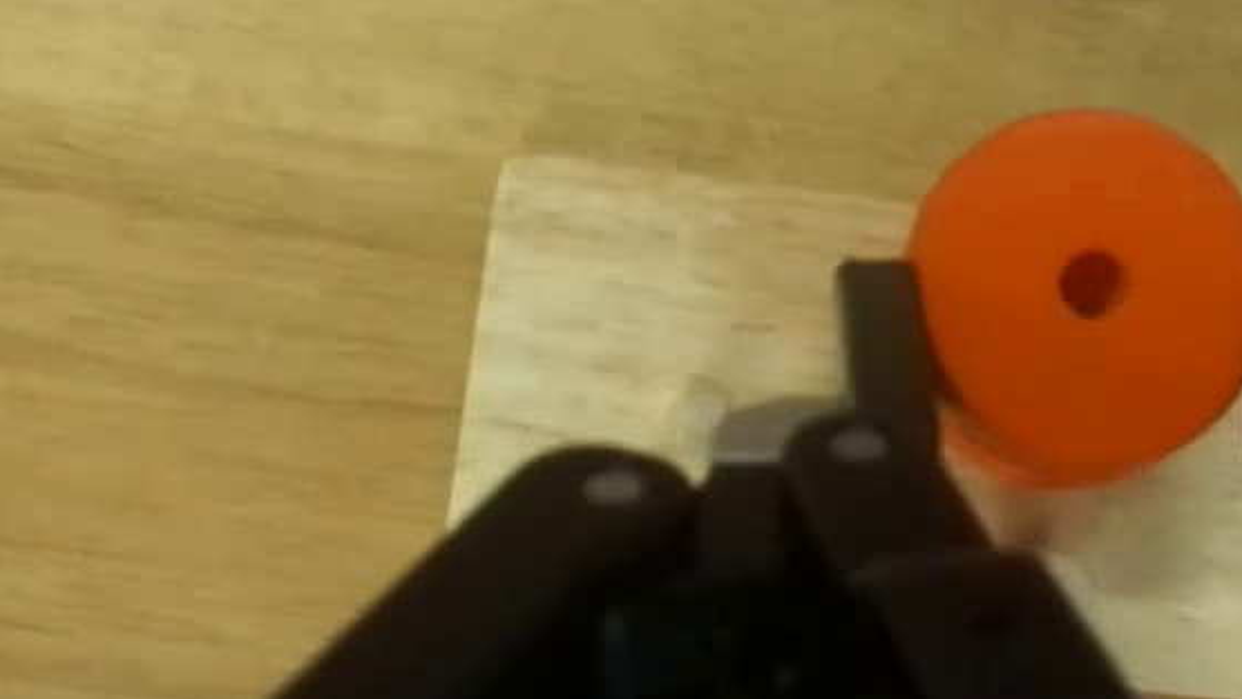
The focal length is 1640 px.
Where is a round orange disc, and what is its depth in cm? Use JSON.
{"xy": [1091, 378], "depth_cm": 16.0}
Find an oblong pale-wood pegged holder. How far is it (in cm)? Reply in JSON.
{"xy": [608, 311], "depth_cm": 20.3}
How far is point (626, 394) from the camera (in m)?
0.201
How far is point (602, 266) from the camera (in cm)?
20.4
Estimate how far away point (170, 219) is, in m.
0.199
